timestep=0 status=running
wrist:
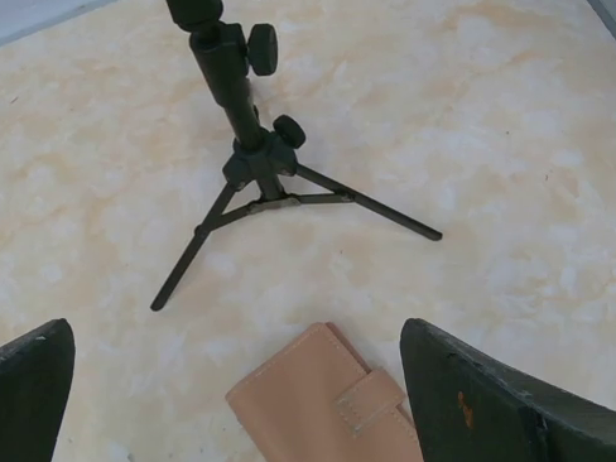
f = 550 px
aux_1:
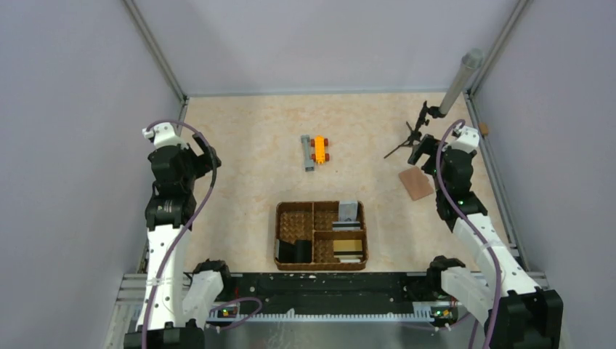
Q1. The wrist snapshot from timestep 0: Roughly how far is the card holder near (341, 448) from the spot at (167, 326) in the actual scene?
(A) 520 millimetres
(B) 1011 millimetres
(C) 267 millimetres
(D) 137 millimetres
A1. D

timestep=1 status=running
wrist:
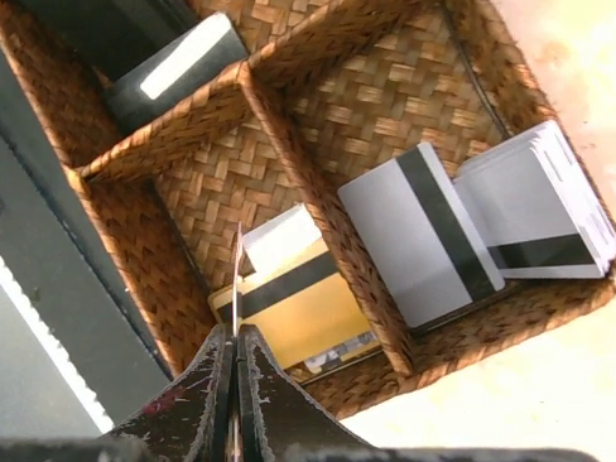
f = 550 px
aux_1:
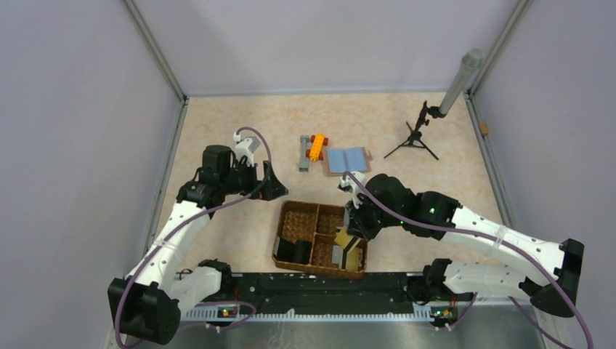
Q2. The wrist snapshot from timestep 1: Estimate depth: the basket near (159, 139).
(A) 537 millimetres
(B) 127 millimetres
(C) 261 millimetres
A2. C

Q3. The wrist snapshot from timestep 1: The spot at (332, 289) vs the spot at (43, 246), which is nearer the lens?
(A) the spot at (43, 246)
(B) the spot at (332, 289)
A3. B

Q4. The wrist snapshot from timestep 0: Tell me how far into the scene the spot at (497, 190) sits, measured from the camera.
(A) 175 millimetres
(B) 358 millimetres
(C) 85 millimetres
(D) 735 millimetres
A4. B

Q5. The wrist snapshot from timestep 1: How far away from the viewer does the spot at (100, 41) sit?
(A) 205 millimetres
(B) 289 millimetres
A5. B

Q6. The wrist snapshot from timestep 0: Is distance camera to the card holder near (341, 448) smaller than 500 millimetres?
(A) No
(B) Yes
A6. B

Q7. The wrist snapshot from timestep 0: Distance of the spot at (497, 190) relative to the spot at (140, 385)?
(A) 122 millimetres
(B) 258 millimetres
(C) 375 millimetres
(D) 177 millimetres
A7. B

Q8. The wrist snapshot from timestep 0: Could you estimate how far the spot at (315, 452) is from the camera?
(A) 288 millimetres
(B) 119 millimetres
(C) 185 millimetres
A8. A

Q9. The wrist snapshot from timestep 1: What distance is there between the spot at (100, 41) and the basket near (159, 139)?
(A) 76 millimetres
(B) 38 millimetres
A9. A

